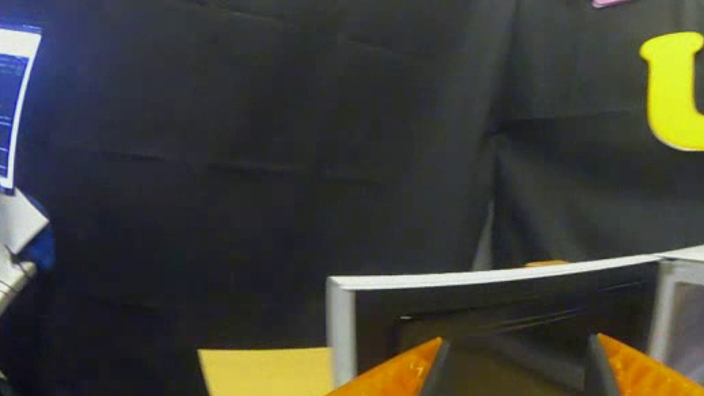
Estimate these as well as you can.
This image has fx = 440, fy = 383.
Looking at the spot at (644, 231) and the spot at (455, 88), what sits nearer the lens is the spot at (644, 231).
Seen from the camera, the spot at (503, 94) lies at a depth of 49 inches.
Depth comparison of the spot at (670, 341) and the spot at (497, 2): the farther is the spot at (497, 2).
